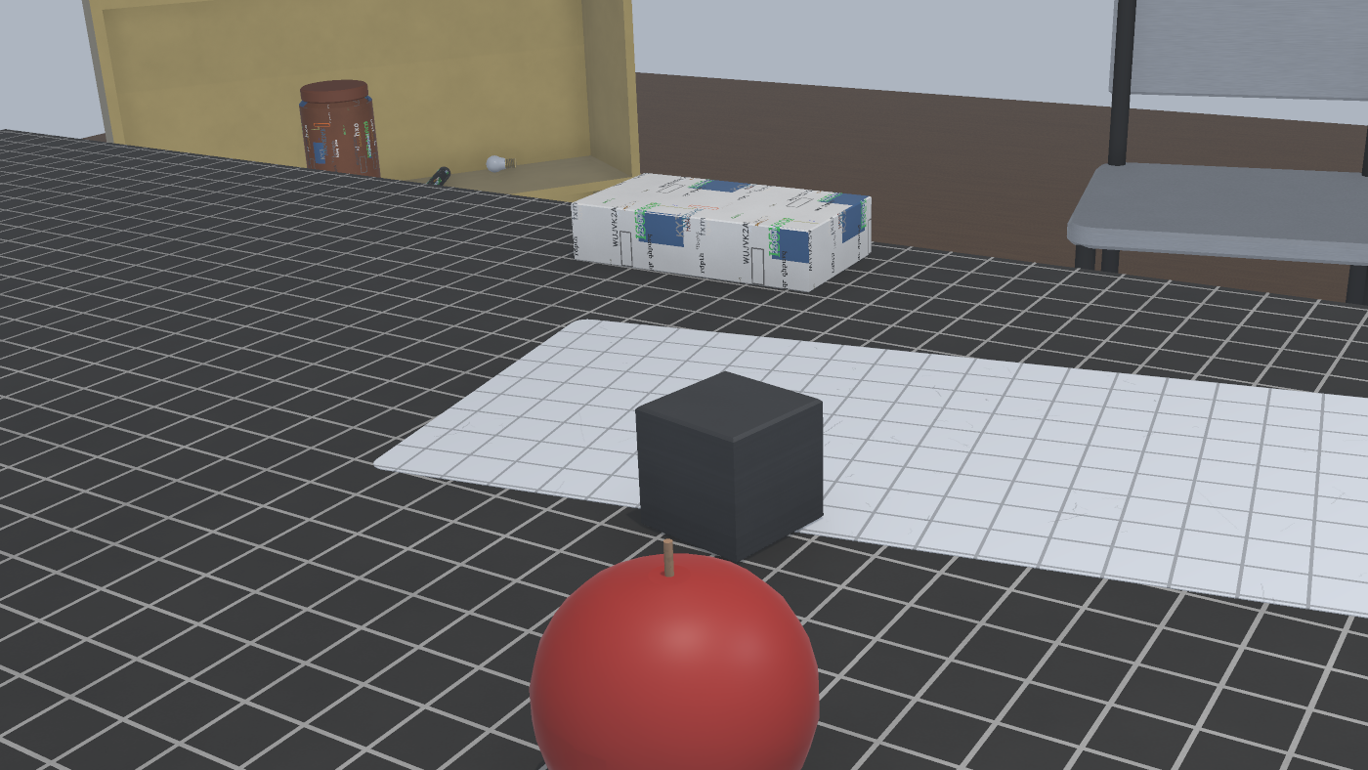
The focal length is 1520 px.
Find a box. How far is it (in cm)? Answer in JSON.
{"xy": [724, 230], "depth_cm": 88.7}
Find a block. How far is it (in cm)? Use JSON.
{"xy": [730, 464], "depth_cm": 55.4}
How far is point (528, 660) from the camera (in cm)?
51.1
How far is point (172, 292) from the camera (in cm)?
91.9
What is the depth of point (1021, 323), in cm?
80.8
